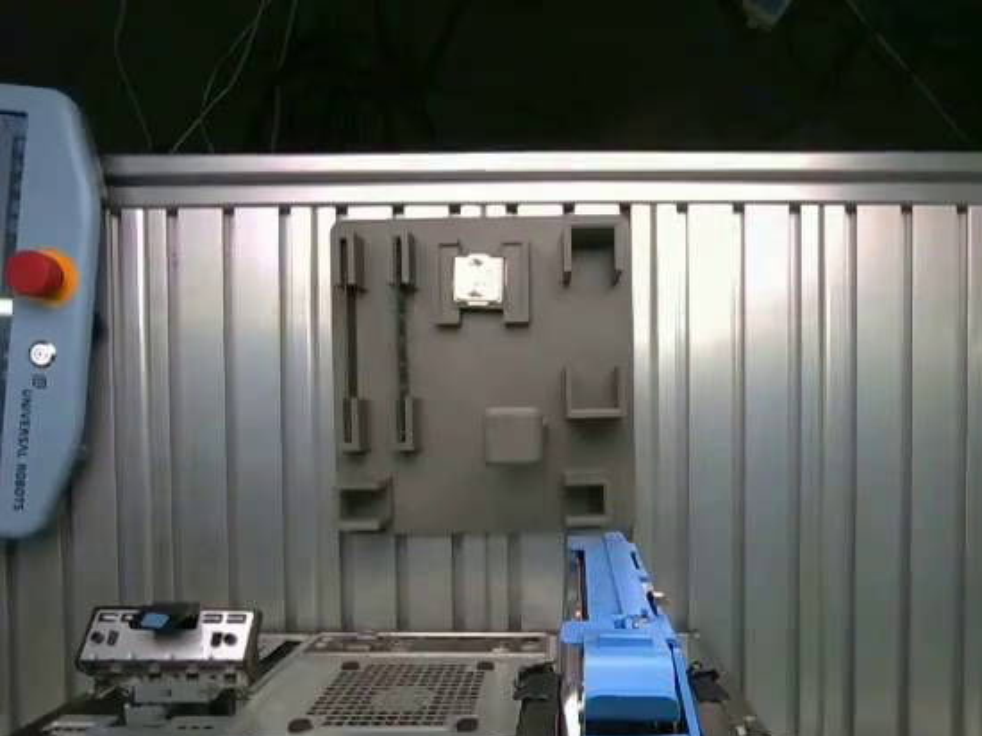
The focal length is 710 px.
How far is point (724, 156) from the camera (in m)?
0.492
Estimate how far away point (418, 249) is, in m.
0.481
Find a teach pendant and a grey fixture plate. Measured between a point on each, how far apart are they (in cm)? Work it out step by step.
Teach pendant: at (38, 304), depth: about 45.2 cm
Grey fixture plate: at (484, 376), depth: about 48.6 cm
Offset across the image: about 28.9 cm
Depth offset = 48.6 - 45.2 = 3.4 cm
Total distance = sqrt(offset across the image^2 + depth offset^2) = sqrt(28.9^2 + 3.4^2) = 29.1 cm
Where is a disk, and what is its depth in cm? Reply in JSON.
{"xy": [629, 715], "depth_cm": 12.4}
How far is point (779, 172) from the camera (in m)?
0.492
